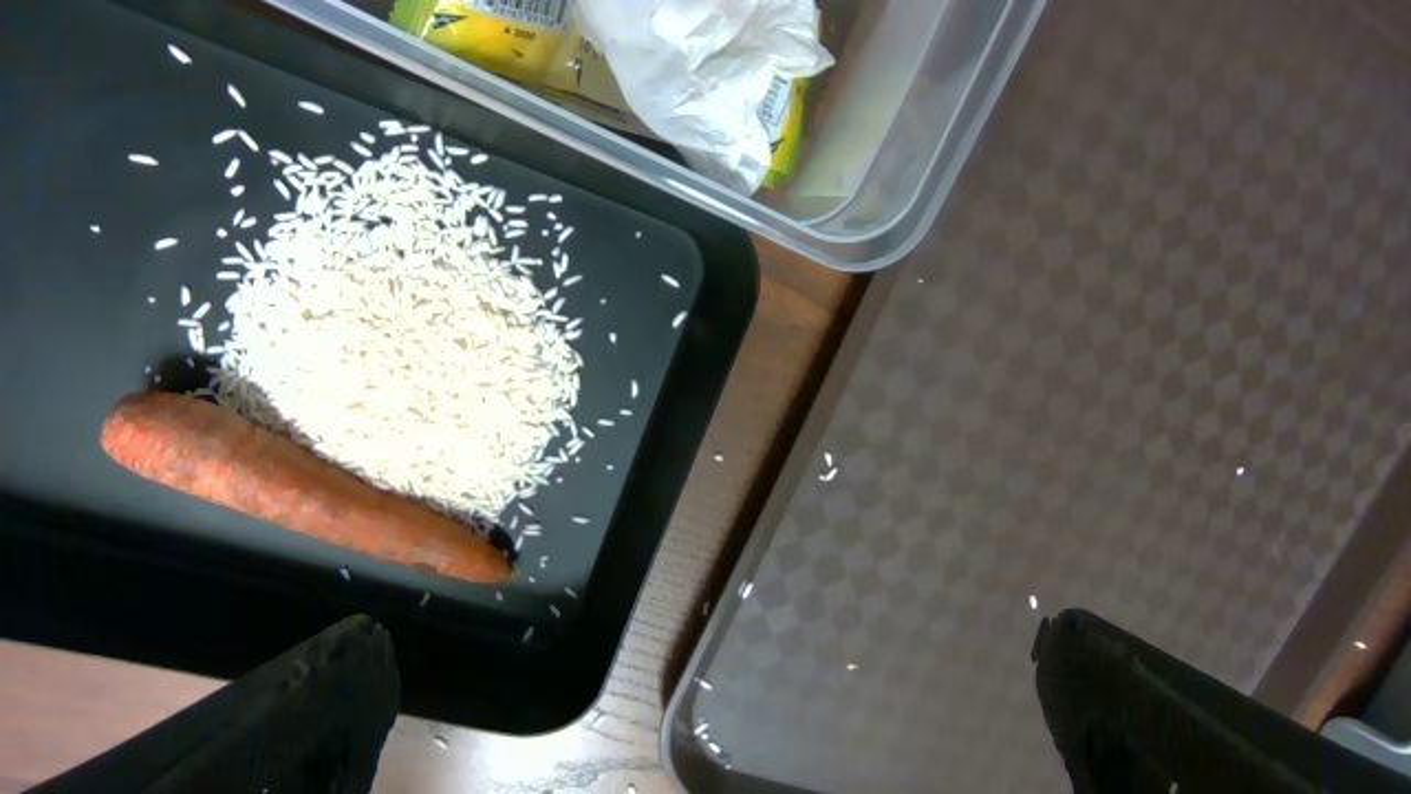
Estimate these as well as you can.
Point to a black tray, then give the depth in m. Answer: [660, 287], 0.249 m
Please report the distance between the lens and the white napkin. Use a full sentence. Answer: The z-distance from the camera to the white napkin is 0.208 m.
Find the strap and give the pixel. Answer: I don't see the strap anywhere in the frame.
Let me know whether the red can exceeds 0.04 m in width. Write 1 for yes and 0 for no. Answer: I'd need a view that shows the red can, and this one doesn't.
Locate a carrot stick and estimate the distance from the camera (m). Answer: [298, 486], 0.223 m
